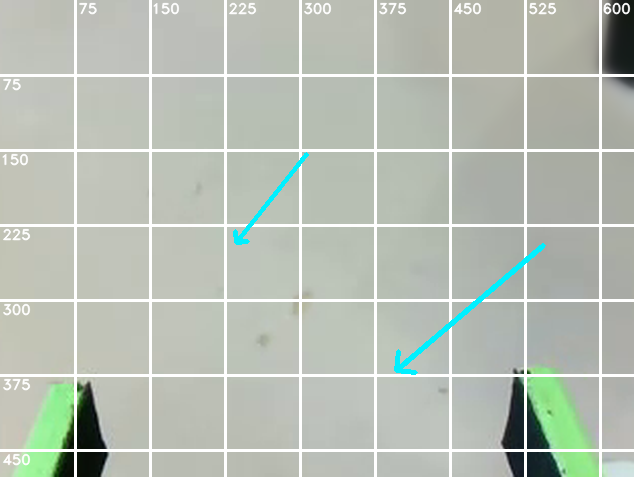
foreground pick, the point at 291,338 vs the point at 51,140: point at 291,338
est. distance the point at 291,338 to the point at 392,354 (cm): 4.4
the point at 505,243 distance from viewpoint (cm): 30.3
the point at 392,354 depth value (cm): 29.9
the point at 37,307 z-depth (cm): 34.7
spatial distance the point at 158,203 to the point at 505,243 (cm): 16.4
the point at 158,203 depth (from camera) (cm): 35.1
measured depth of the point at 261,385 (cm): 30.8
